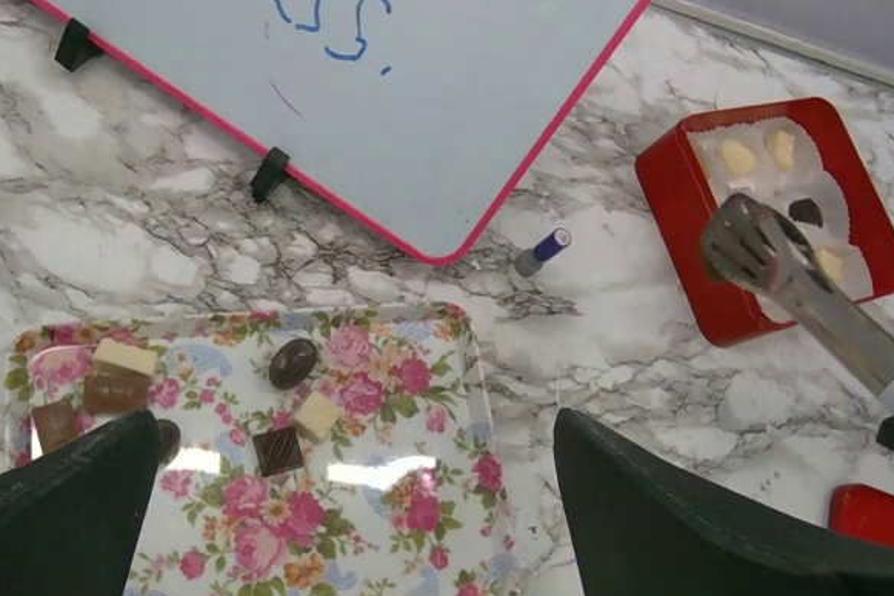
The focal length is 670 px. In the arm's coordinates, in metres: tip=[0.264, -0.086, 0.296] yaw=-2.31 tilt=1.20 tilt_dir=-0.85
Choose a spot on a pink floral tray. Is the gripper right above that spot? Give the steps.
Pink floral tray: at (333, 561)
Going straight down, the gripper lands at: (239, 507)
Gap right in the image ≈ 0.059 m
Gap up in the image ≈ -0.031 m
Image right, in the arm's axes = (cos(yaw), sin(yaw)) = (cos(-2.31), sin(-2.31)) = (-0.674, -0.739)
Image up, in the arm's axes = (-sin(yaw), cos(yaw)) = (0.739, -0.674)
Move = gap right × image right + gap up × image up = 0.059 × (-0.674, -0.739) + (-0.031) × (0.739, -0.674) = (-0.063, -0.023) m
Goal = tip + move = (0.264, -0.086) + (-0.063, -0.023) = (0.201, -0.109) m
Distance to move = √((-0.063)² + (-0.023)²) = 0.067 m
Lined up (within 0.02 m)? 0.067 ≥ 0.02, so no
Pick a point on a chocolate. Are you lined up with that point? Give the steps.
Chocolate: at (291, 365)
Going straight down, the gripper lands at: (239, 507)
Gap right in the image ≈ 0.025 m
Gap up in the image ≈ 0.085 m
Image right, in the arm's axes = (cos(yaw), sin(yaw)) = (cos(-2.31), sin(-2.31)) = (-0.674, -0.739)
Image up, in the arm's axes = (-sin(yaw), cos(yaw)) = (0.739, -0.674)
Move = gap right × image right + gap up × image up = 0.025 × (-0.674, -0.739) + 0.085 × (0.739, -0.674) = (0.046, -0.076) m
Goal = tip + move = (0.264, -0.086) + (0.046, -0.076) = (0.310, -0.162) m
Distance to move = √(0.046² + (-0.076)²) = 0.089 m
Lined up (within 0.02 m)? 0.089 ≥ 0.02, so no
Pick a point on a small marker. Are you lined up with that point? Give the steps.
Small marker: at (527, 262)
Going straight down, the gripper lands at: (239, 507)
Gap right in the image ≈ 0.199 m
Gap up in the image ≈ 0.180 m
Image right, in the arm's axes = (cos(yaw), sin(yaw)) = (cos(-2.31), sin(-2.31)) = (-0.674, -0.739)
Image up, in the arm's axes = (-sin(yaw), cos(yaw)) = (0.739, -0.674)
Move = gap right × image right + gap up × image up = 0.199 × (-0.674, -0.739) + 0.180 × (0.739, -0.674) = (-0.001, -0.268) m
Goal = tip + move = (0.264, -0.086) + (-0.001, -0.268) = (0.263, -0.354) m
Distance to move = √((-0.001)² + (-0.268)²) = 0.268 m
Lined up (within 0.02 m)? 0.268 ≥ 0.02, so no
